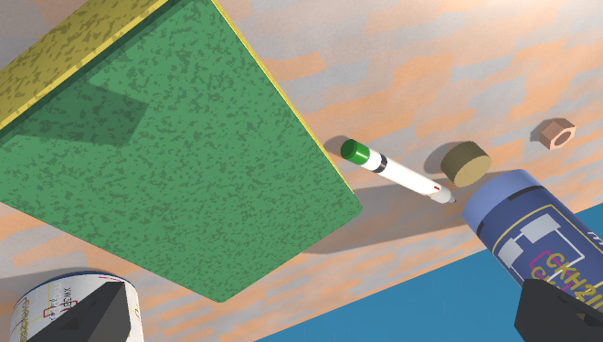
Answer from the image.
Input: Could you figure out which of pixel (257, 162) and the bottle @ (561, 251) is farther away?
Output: bottle @ (561, 251)
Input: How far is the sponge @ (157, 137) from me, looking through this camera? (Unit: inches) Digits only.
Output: 4.2
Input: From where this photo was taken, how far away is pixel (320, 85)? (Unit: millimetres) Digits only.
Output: 166
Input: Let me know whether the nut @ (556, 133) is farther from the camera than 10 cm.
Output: Yes
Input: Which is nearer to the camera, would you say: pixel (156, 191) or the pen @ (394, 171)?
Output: pixel (156, 191)
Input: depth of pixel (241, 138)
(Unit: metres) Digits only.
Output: 0.117
